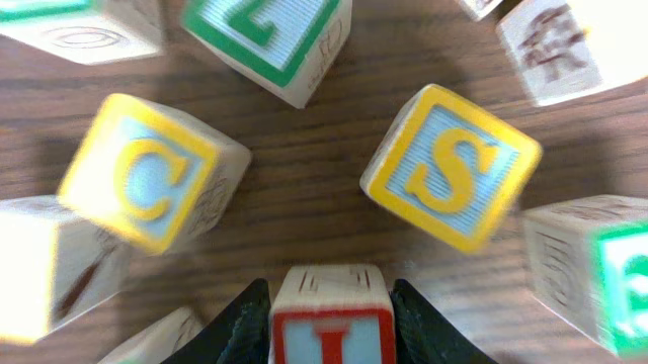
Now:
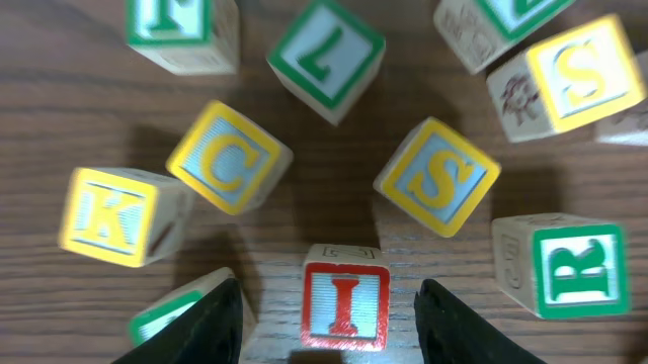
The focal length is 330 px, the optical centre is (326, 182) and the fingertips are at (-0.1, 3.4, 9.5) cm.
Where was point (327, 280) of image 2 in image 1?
[306, 331]
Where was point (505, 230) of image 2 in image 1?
[543, 226]
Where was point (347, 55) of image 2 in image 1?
[298, 4]
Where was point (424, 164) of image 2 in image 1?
[427, 151]
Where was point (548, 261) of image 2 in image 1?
[617, 274]
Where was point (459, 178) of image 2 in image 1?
[478, 166]
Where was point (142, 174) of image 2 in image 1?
[46, 204]
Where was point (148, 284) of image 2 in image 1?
[87, 339]
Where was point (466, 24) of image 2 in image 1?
out of view
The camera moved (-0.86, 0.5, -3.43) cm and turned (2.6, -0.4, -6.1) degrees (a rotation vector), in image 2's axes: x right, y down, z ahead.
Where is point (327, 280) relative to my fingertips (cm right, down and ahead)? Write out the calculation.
Same point in image 1: (306, 331)
Lens distortion: small
Corrected for the turn = (306, 331) rotated by (-2.6, 0.4, 6.1) degrees = (291, 346)
Shift in y = 346 - 280 = 66 px
Pixels from centre = 346 - 182 = 164 px
Depth = (focal length * move down - pixels from centre * move ahead) / shift = (330 * 0.5 - 164 * (-3.43)) / 66 = (165 - (-562.52)) / 66 = 727.52 / 66 = 11.0 cm
Right of the camera = (x - centre x) * depth / focal length = (327 - 326) * 11.0 / 330 = 0.0 cm
Down from the camera = (y - centre y) * depth / focal length = (280 - 182) * 11.0 / 330 = 3.3 cm
From the fingertips = (right, down, depth) - fingertips = (0.0, 3.3, 11.0) - (-0.1, 3.4, 9.5) = (0.1, -0.1, 1.5) cm
Would the fingertips close on that exact spot? maybe
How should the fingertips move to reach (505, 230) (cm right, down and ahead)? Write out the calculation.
Same point in image 1: (543, 226)
Lens distortion: small
Corrected for the turn = (543, 226) rotated by (-2.6, 0.4, 6.1) degrees = (541, 265)
Shift in x = 541 - 505 = 36 px
Pixels from centre = 541 - 326 = 215 px
Depth = (focal length * move right - pixels from centre * move ahead) / shift = (330 * (-0.86) - 215 * (-3.43)) / 36 = (-283.8 - (-737.45)) / 36 = 453.65 / 36 = 12.6 cm
Right of the camera = (x - centre x) * depth / focal length = (505 - 326) * 12.6 / 330 = 6.8 cm
Down from the camera = (y - centre y) * depth / focal length = (230 - 182) * 12.6 / 330 = 1.8 cm
From the fingertips = (right, down, depth) - fingertips = (6.8, 1.8, 12.6) - (-0.1, 3.4, 9.5) = (6.9, -1.6, 3.1) cm
Would the fingertips close on that exact spot? no
